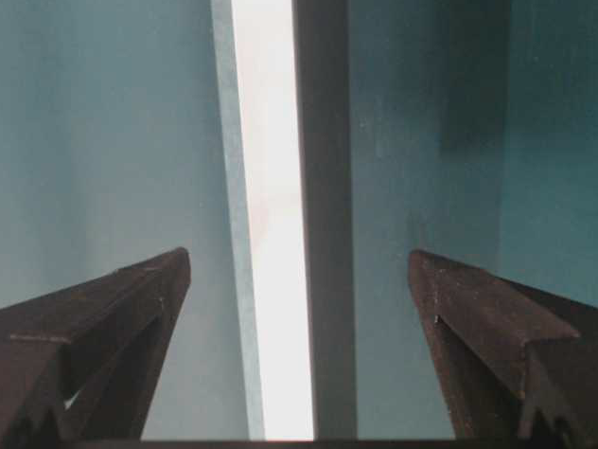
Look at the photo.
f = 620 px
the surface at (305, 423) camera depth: 23.2 centimetres.
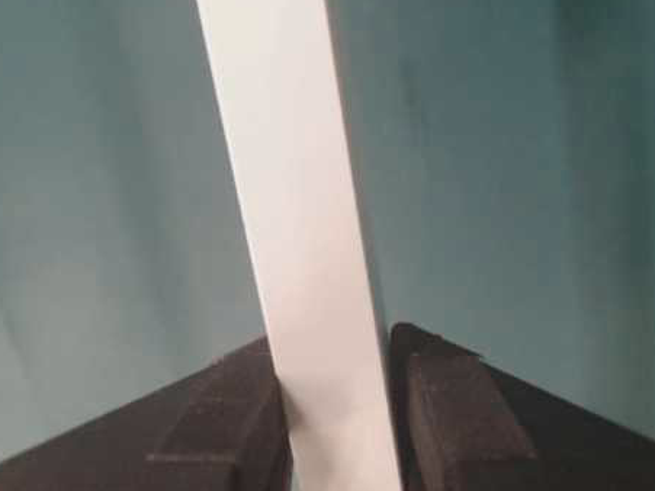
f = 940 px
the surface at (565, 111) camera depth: 39.8 centimetres.
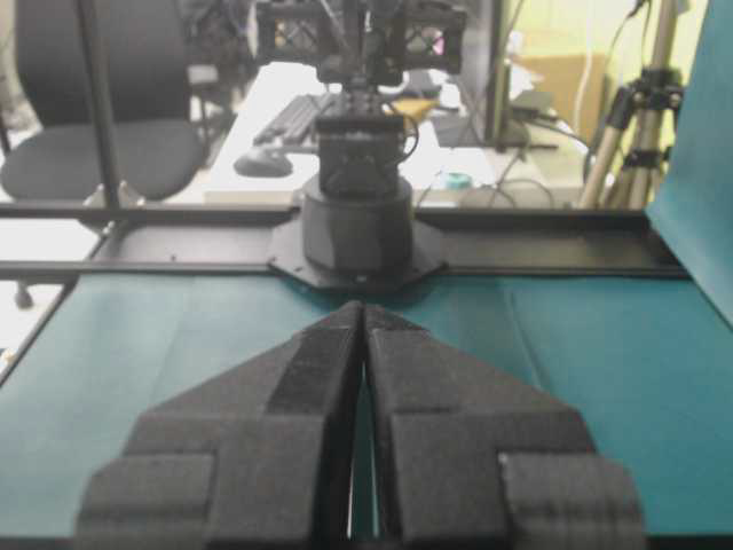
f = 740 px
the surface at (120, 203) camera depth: 87.6 centimetres.
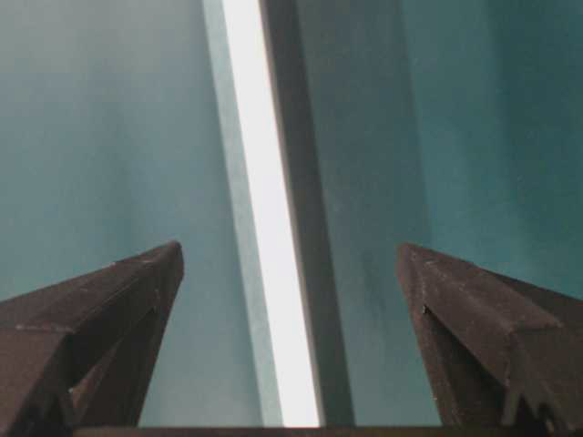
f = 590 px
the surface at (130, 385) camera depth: 12.3 centimetres.
